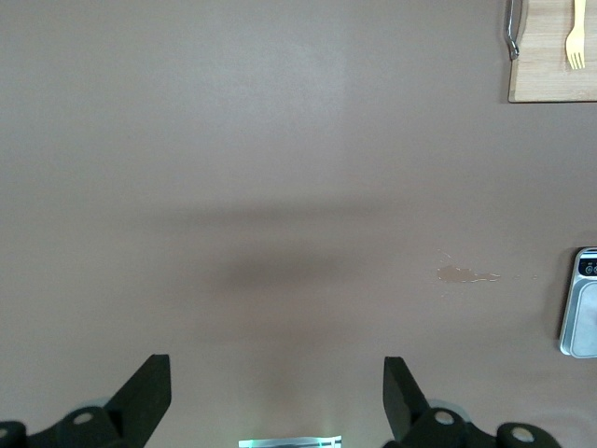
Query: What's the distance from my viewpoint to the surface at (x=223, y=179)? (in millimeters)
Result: 549 mm
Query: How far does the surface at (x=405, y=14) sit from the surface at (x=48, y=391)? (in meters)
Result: 0.840 m
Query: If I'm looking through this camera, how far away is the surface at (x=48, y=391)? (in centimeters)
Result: 62.9 cm
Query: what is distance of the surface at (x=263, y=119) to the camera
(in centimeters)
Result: 52.9 cm
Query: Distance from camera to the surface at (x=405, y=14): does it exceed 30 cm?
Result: yes
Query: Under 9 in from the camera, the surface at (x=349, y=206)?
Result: no
